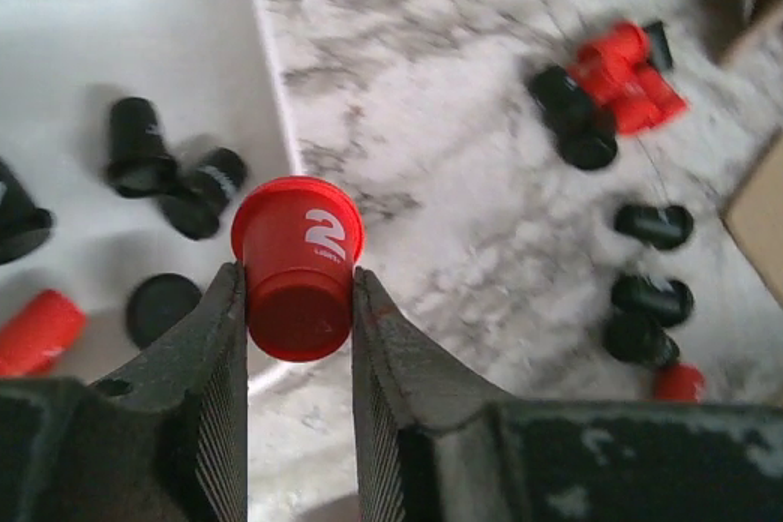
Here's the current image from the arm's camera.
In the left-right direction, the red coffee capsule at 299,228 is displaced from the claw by 3 millimeters to the right.
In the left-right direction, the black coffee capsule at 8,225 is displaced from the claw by 121 millimeters to the left.
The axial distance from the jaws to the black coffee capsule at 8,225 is 69 millimeters.
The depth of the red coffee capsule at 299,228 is 141 millimeters.
